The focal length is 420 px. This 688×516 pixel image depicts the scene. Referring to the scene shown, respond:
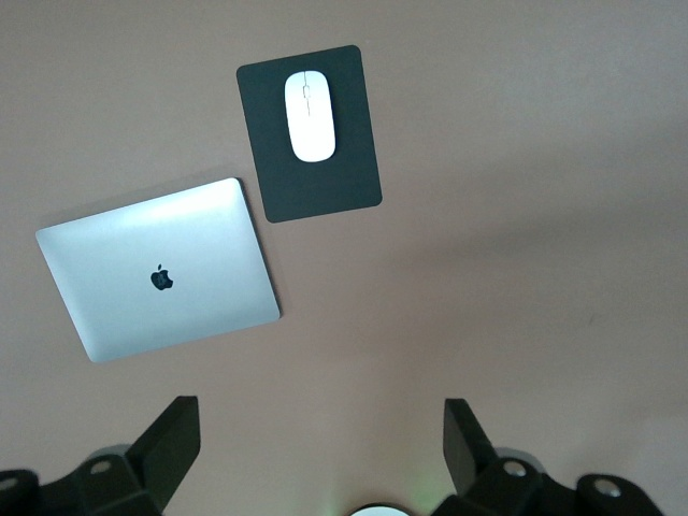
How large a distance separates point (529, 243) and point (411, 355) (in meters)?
0.239

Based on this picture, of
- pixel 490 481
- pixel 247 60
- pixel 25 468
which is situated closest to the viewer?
pixel 490 481

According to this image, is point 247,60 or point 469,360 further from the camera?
point 469,360

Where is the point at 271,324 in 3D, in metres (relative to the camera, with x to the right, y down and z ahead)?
(-0.114, 0.092, 0.625)

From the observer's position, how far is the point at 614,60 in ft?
1.767

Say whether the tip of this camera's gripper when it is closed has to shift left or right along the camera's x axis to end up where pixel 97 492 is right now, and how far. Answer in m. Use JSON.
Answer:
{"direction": "left", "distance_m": 0.046}

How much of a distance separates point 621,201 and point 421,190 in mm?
283

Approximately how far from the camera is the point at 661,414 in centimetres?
65.8

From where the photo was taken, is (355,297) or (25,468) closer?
(355,297)

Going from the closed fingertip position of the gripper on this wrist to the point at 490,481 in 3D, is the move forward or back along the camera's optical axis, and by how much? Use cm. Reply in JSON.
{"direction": "back", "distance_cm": 6.4}

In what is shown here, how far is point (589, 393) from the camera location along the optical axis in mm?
651

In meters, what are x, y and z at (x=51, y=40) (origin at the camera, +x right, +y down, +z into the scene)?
(-0.383, -0.288, 0.535)

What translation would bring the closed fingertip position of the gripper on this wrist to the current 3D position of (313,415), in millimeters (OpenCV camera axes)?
(-44, 181, 497)

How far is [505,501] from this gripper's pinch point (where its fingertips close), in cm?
8.6

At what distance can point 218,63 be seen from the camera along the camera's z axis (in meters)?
0.541

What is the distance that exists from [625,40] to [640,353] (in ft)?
1.467

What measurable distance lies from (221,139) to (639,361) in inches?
27.65

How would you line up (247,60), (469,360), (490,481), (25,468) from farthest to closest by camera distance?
(25,468), (469,360), (247,60), (490,481)

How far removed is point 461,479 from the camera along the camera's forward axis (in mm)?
126

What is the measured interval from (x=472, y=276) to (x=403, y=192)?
0.159m

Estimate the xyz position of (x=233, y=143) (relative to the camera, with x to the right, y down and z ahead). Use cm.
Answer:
(-15.4, -16.2, 56.5)

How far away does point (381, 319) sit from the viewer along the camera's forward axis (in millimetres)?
623

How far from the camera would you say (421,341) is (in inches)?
24.81

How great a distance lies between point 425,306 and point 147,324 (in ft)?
1.357

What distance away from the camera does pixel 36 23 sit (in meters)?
0.531

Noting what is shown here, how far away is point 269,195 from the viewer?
58.0 centimetres

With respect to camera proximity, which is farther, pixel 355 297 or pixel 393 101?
pixel 355 297
